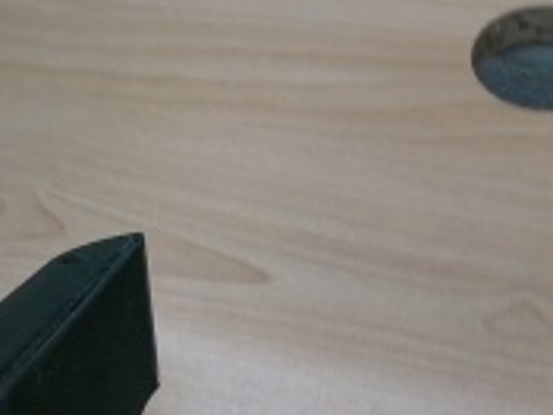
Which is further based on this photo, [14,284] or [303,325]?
[14,284]

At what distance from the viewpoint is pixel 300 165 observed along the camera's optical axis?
0.730 feet

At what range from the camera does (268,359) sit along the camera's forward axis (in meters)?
0.189

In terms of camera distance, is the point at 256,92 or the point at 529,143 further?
the point at 256,92

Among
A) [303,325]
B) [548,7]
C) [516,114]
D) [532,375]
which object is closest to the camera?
[532,375]

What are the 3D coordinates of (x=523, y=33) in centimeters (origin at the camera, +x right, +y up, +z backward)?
(8.9, 6.3, -23.6)

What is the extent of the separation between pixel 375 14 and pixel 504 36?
4.8cm

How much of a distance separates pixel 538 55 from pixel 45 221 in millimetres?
177

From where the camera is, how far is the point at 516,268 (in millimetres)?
185

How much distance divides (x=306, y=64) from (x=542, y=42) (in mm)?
85

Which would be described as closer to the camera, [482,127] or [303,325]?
[303,325]

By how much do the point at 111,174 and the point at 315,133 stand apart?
7.0 centimetres

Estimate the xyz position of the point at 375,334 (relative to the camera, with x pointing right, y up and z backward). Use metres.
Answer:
(0.028, -0.035, -0.185)

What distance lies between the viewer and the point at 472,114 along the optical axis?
0.714 ft

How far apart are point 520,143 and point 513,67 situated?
0.037 m

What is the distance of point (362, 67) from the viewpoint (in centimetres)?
24.0

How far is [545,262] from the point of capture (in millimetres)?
184

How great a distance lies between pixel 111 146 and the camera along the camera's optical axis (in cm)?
24.6

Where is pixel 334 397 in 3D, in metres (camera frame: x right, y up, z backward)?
(0.016, -0.050, -0.179)

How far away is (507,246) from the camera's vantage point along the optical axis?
0.621ft

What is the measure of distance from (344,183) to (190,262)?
0.174 ft

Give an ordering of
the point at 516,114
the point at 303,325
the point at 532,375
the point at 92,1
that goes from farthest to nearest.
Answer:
1. the point at 92,1
2. the point at 516,114
3. the point at 303,325
4. the point at 532,375

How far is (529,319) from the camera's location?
0.578ft
